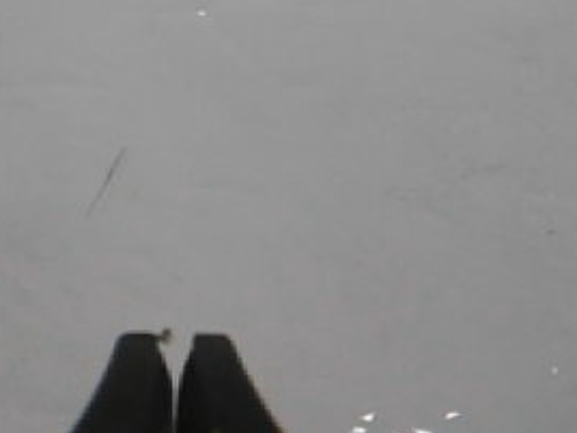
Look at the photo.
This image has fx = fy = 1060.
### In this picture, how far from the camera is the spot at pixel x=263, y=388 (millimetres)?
The spot at pixel x=263, y=388 sits about 240 mm away.

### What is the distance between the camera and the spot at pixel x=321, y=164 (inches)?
It's 9.7 in away.

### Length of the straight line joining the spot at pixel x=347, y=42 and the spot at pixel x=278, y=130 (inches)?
1.1 in or so.

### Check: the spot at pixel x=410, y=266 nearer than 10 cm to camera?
nope

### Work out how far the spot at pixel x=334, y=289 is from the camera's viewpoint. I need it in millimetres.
It's about 245 mm away.

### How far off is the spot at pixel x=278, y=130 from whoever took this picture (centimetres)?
It's about 24.7 cm away.

